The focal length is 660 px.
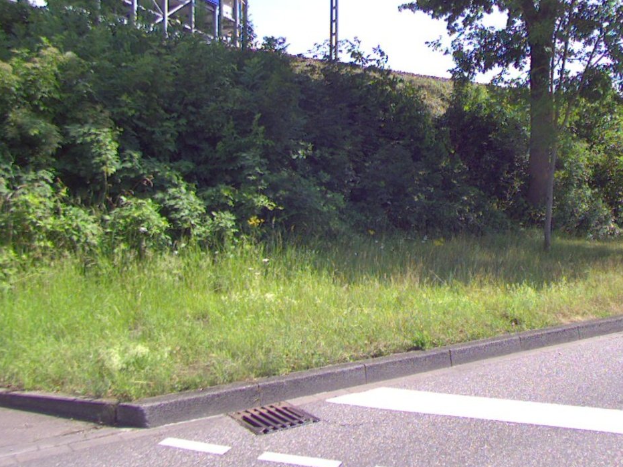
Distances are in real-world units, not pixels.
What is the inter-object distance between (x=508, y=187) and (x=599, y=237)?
3039 millimetres

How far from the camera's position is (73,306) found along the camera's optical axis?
682 cm

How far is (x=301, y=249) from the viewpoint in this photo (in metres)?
10.8

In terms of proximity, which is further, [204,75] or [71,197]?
[204,75]

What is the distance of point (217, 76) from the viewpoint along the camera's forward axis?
12.8 meters

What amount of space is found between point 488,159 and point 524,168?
1.17 meters

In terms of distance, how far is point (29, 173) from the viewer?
28.4 feet

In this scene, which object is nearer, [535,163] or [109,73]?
[109,73]

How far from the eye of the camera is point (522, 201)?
18.7 meters

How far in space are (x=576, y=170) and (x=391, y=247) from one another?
11.0 m

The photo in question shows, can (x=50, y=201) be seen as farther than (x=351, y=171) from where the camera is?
No

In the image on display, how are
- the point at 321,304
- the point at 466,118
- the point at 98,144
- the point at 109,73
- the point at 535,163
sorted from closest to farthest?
the point at 321,304 < the point at 98,144 < the point at 109,73 < the point at 535,163 < the point at 466,118

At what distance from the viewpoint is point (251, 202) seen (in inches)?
385

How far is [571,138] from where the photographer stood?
21219 millimetres

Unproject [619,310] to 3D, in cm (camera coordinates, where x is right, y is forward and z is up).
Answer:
(381, 803, -91)

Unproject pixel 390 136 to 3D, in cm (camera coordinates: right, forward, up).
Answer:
(223, 1837, 260)

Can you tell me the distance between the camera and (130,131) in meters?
10.7

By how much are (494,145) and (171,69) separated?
13954 millimetres

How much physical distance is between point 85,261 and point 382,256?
15.4ft

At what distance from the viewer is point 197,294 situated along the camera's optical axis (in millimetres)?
8215

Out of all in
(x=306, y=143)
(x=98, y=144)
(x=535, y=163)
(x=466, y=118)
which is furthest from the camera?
(x=466, y=118)

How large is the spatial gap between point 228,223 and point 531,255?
6.11 metres

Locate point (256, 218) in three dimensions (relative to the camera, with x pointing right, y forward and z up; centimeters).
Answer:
(-88, 1090, 24)
